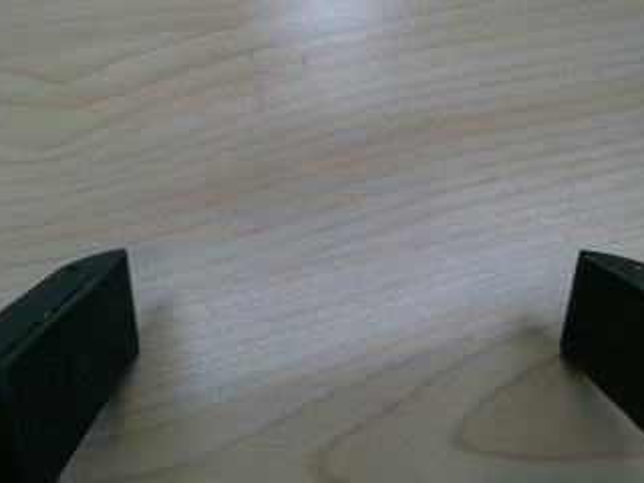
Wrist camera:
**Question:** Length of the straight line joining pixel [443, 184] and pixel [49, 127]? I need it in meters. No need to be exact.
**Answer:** ~0.11 meters

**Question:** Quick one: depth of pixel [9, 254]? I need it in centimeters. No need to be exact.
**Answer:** ~10 centimeters

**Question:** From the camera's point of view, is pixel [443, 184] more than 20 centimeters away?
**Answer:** No

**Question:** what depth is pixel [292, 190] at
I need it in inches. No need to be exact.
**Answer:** ~4 inches

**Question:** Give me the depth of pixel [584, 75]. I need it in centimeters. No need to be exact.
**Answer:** ~13 centimeters

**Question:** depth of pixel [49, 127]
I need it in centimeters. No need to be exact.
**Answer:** ~12 centimeters

